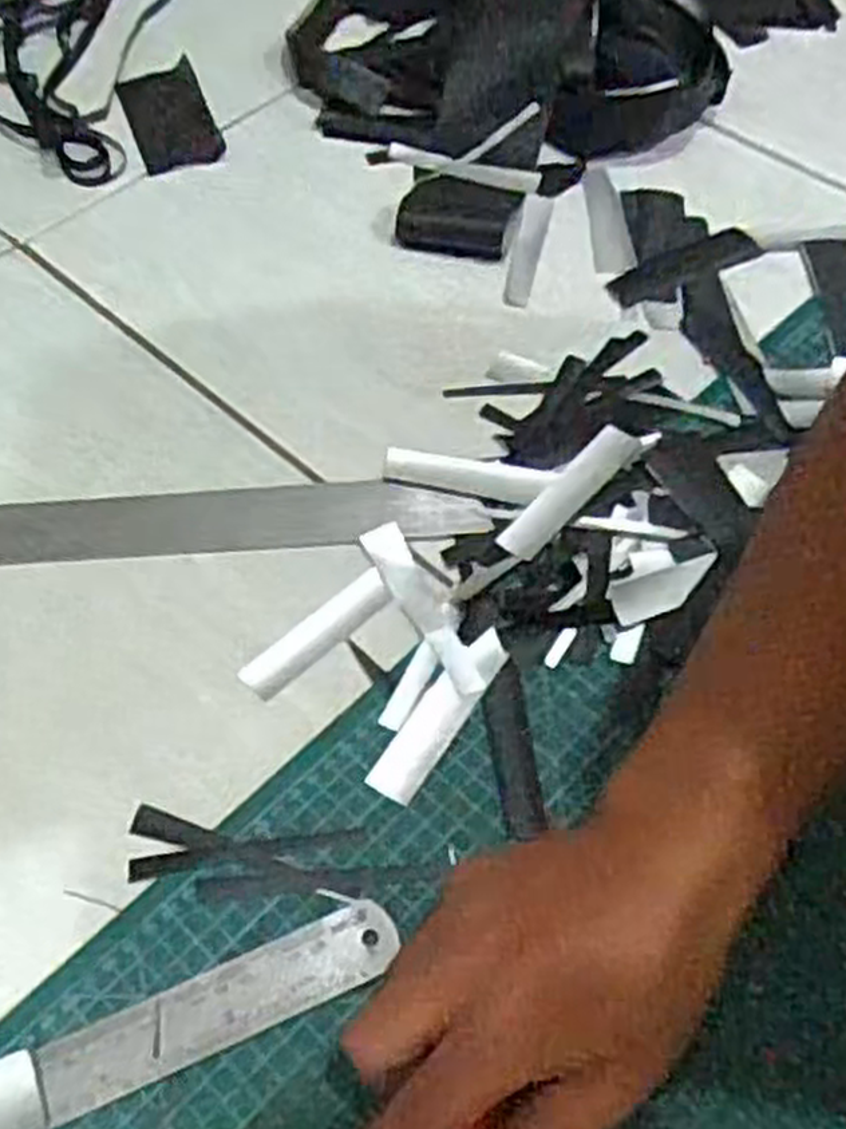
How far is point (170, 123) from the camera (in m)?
0.702
